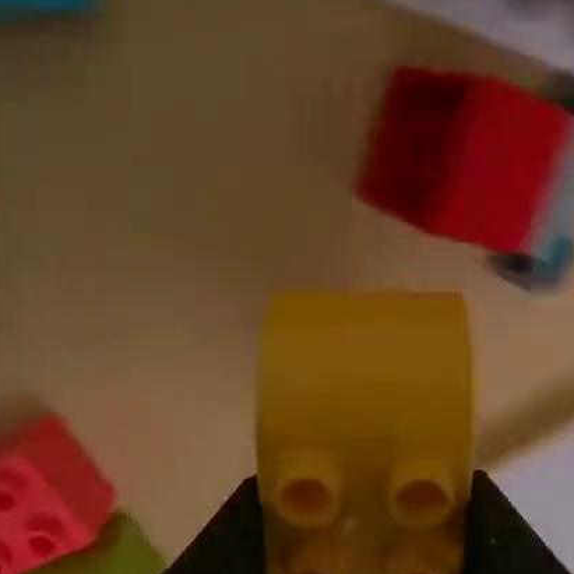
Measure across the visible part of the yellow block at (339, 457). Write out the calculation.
Physical size: about 3.2 cm
Edges: (258, 456), (473, 459)
Size in pixels = sqrt((473 - 258)^2 + (459 - 456)^2) = 215 px
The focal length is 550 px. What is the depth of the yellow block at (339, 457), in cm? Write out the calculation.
Depth = focal length * physical size / size in pixels = 550 * 3.2 / 215 = 8.2 cm
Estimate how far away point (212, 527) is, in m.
0.073
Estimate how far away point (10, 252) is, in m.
0.135
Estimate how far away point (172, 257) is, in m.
0.139
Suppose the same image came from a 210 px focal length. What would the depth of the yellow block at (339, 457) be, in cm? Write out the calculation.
Depth = focal length * physical size / size in pixels = 210 * 3.2 / 215 = 3.1 cm
